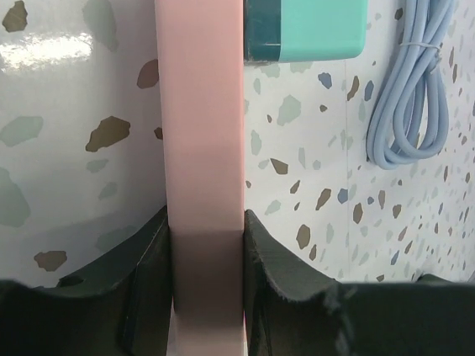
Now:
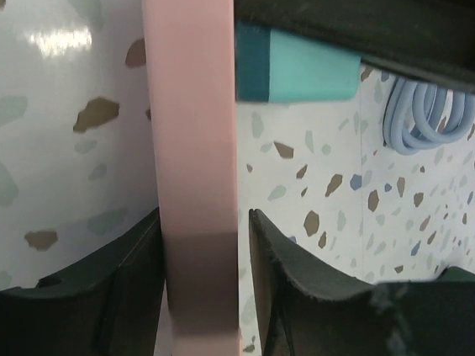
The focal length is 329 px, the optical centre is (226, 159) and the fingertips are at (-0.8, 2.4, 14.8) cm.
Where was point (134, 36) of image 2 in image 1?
[146, 57]
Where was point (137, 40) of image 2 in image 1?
[149, 61]
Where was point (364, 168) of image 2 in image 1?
[350, 182]
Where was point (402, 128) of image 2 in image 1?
[383, 142]
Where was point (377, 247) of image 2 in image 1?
[361, 257]
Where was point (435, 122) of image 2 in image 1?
[412, 137]
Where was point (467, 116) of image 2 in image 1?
[442, 133]
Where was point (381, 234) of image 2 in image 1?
[364, 245]
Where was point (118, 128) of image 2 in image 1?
[129, 147]
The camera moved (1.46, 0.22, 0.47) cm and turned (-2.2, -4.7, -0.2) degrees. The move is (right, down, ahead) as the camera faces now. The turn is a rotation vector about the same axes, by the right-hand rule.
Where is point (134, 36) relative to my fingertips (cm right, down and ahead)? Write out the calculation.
Same point in image 1: (146, 57)
Lens distortion: small
Corrected for the turn = (146, 57) rotated by (2.2, 4.7, 0.2) degrees = (174, 45)
Disparity in x = 174 - 134 = 40 px
Pixels from centre = 174 - 226 = -52 px
Depth = (focal length · move right - pixels from centre · move ahead) / disparity = (329 · 1.46 - (-52) · 0.47) / 40 = (480.34 - (-24.44)) / 40 = 504.78 / 40 = 12.6 cm
Right of the camera = (x - centre x) · depth / focal length = (134 - 226) · 12.6 / 329 = -3.5 cm
Down from the camera = (y - centre y) · depth / focal length = (36 - 159) · 12.6 / 329 = -4.7 cm
From the fingertips = (right, down, depth) - fingertips = (-3.5, -4.7, 12.6) - (-0.8, 2.4, 14.8) = (-2.7, -7.1, -2.2) cm
Would the fingertips close on that exact spot? no
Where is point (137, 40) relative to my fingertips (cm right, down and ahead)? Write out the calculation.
Same point in image 1: (149, 61)
Lens distortion: small
Corrected for the turn = (149, 61) rotated by (2.2, 4.7, 0.2) degrees = (177, 49)
Disparity in x = 177 - 137 = 40 px
Pixels from centre = 177 - 226 = -49 px
Depth = (focal length · move right - pixels from centre · move ahead) / disparity = (329 · 1.46 - (-49) · 0.47) / 40 = (480.34 - (-23.03)) / 40 = 503.37 / 40 = 12.6 cm
Right of the camera = (x - centre x) · depth / focal length = (137 - 226) · 12.6 / 329 = -3.4 cm
Down from the camera = (y - centre y) · depth / focal length = (40 - 159) · 12.6 / 329 = -4.6 cm
From the fingertips = (right, down, depth) - fingertips = (-3.4, -4.6, 12.6) - (-0.8, 2.4, 14.8) = (-2.6, -7.0, -2.2) cm
Would the fingertips close on that exact spot? no
